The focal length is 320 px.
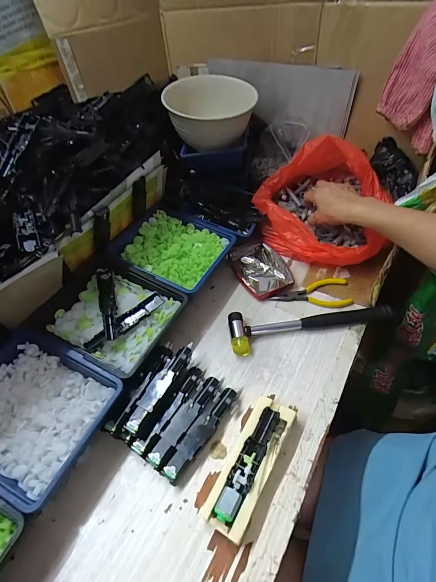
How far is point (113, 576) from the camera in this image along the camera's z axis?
0.300 meters

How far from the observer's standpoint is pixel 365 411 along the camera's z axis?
0.870 metres

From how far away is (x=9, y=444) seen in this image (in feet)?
1.122

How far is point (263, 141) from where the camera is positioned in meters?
0.606

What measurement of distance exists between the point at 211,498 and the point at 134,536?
0.086m

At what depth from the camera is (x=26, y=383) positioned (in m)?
0.388

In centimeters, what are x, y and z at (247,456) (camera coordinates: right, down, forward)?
(3.1, 17.6, 33.6)

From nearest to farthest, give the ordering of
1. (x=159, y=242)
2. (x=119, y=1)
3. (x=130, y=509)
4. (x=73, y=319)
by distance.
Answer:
1. (x=130, y=509)
2. (x=73, y=319)
3. (x=159, y=242)
4. (x=119, y=1)

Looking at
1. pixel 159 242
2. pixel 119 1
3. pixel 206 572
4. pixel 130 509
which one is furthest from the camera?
pixel 119 1

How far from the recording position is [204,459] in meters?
0.360

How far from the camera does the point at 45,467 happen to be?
32.8 centimetres

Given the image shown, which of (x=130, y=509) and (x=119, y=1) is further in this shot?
(x=119, y=1)

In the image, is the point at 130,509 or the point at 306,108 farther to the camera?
the point at 306,108

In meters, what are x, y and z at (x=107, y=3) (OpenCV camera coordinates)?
(-0.213, -0.553, 0.607)

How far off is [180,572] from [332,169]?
637 millimetres

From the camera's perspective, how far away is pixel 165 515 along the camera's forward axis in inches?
12.91

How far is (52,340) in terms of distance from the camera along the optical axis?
0.404 meters

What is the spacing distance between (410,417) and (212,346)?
0.727 meters

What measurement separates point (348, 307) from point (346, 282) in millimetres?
47

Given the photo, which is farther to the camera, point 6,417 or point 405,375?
point 405,375

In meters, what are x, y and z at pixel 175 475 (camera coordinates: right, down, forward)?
(-0.045, 0.196, 0.337)

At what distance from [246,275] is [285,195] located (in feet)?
0.614

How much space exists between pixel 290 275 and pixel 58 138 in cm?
41.6
